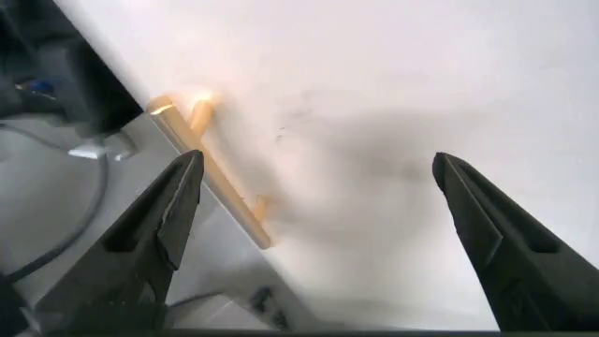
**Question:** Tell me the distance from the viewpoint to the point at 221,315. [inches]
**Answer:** About 20.8 inches.

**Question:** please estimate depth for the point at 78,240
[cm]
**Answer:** About 68.2 centimeters.

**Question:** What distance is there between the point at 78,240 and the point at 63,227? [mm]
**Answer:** About 43 millimeters.

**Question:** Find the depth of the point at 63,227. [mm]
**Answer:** About 657 millimeters.

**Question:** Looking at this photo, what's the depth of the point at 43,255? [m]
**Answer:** About 0.671 meters.

